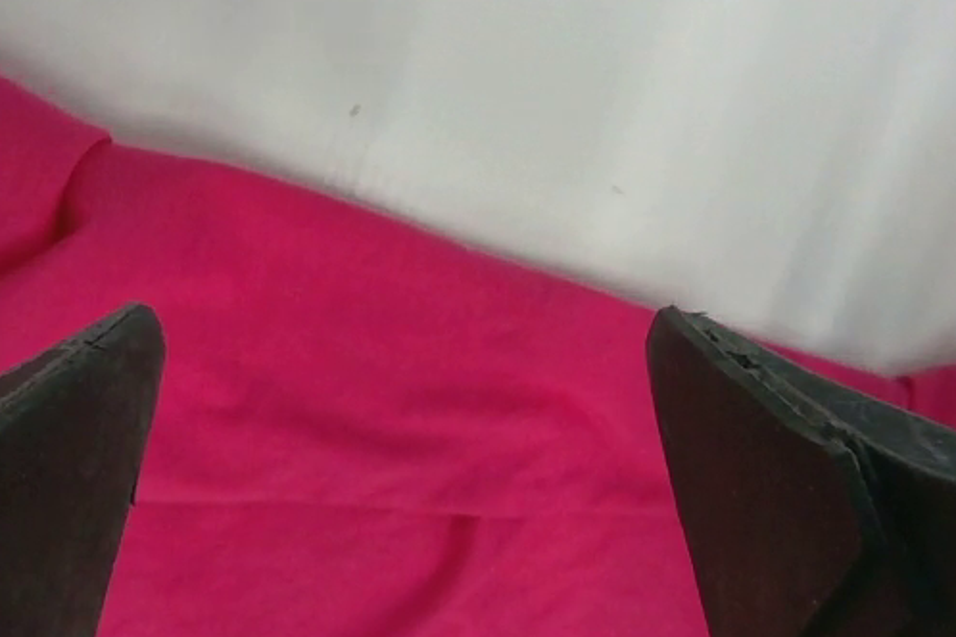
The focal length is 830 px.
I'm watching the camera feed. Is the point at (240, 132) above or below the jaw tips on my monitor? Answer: Above.
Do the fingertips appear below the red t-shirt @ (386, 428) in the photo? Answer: No.
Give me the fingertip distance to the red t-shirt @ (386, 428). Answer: 134 millimetres.
